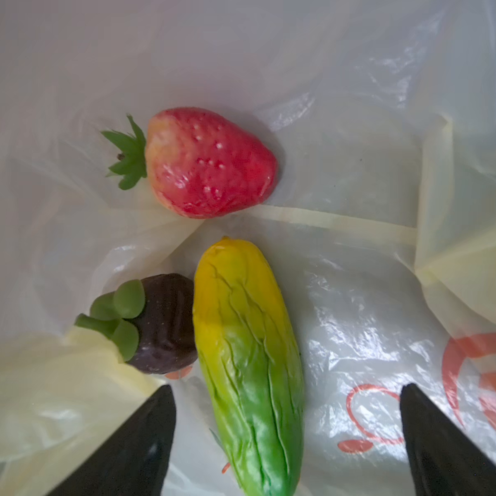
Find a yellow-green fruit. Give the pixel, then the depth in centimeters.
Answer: (247,351), 12.9 centimeters
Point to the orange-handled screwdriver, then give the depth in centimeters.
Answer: I don't see the orange-handled screwdriver anywhere in the frame.
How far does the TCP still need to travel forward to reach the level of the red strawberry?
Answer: The axial distance from the jaws to the red strawberry is 8.2 centimeters.
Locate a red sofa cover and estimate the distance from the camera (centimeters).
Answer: No red sofa cover in view, so I can't say.
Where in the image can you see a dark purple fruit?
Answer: (161,327)
